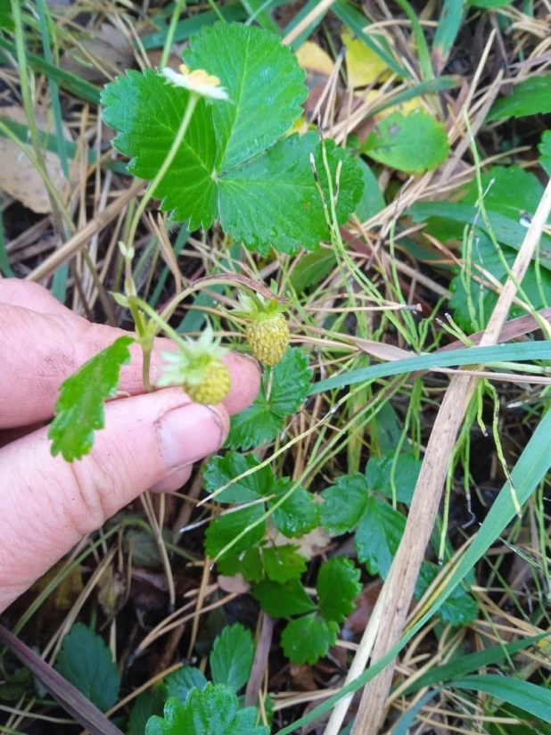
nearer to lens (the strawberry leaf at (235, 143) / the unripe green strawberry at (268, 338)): the unripe green strawberry
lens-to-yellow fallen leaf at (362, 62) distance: 27.5 cm
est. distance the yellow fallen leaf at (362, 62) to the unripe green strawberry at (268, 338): 13.0 cm
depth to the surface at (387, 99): 27.1 cm
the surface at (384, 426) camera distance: 24.7 cm
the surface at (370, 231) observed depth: 25.9 cm
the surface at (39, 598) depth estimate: 24.6 cm
